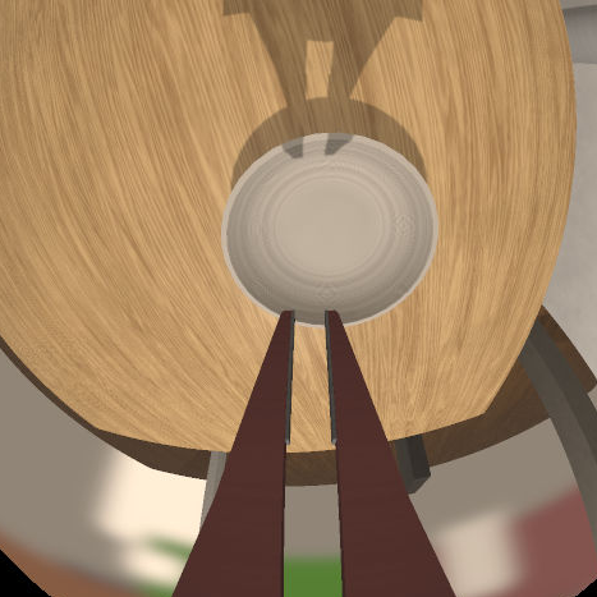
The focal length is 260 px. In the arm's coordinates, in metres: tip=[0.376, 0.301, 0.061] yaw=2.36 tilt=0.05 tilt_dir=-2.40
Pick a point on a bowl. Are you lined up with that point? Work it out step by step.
Bowl: at (330, 229)
Going straight down, the gripper lands at: (309, 223)
Gap right in the picture: about 0.013 m
Gap up in the picture: about -0.004 m
Picture right, in the arm's axes = (cos(yaw), sin(yaw)) = (cos(2.36), sin(2.36)) = (-0.710, 0.704)
Picture up, in the arm's axes = (-sin(yaw), cos(yaw)) = (-0.704, -0.710)
Move = gap right * picture right + gap up * picture up = 0.013 * (-0.710, 0.704) + (-0.004) * (-0.704, -0.710) = (-0.006, 0.012) m
Target = tip + move = (0.376, 0.301) + (-0.006, 0.012) = (0.370, 0.313) m
Distance to move = sqrt((-0.006)^2 + 0.012^2) = 0.013 m
Lined up (within 0.02 m)? 0.013 < 0.02, so yes
